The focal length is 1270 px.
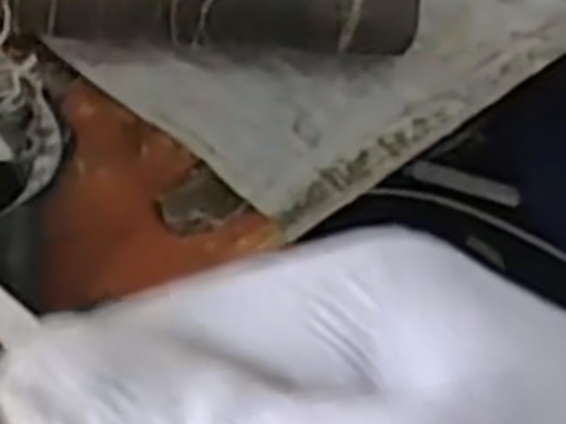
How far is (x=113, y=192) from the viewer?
393 millimetres

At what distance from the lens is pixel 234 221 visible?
0.395 metres

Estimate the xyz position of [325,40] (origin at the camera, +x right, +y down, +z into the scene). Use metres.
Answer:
(0.013, -0.053, 0.397)

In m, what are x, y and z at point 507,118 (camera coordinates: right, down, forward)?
(0.217, -0.091, 1.274)

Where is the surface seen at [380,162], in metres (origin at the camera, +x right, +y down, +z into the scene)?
(0.030, -0.016, 0.409)

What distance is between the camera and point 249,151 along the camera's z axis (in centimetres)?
40.1

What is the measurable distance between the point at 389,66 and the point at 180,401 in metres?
0.248

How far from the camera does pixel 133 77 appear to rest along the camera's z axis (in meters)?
0.409

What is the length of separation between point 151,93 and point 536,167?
0.896 m

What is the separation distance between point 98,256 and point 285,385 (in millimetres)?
197

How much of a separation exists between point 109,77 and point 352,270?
0.746 ft

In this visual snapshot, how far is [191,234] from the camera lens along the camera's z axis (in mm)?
392

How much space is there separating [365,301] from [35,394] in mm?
51

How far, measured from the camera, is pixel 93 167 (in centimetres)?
39.6

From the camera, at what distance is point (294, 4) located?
39.2 centimetres

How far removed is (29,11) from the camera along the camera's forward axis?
1.299 feet

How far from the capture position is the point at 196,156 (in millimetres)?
401
